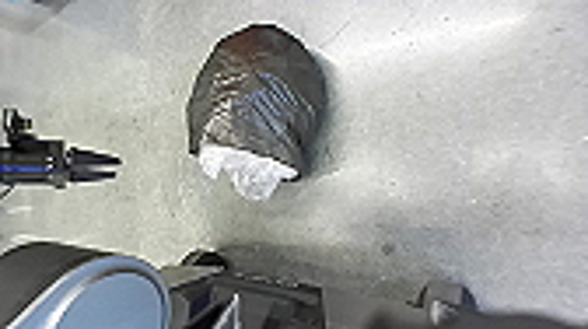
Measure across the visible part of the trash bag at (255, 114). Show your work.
True span ~ 31.8 cm
Opposite edges: (232, 177), (286, 33)
Span in pixels = sqrt((286 - 232)**2 + (177 - 33)**2) = 154 px
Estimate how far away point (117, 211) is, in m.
1.179
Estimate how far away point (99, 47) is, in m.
1.293
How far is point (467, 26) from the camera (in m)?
0.577
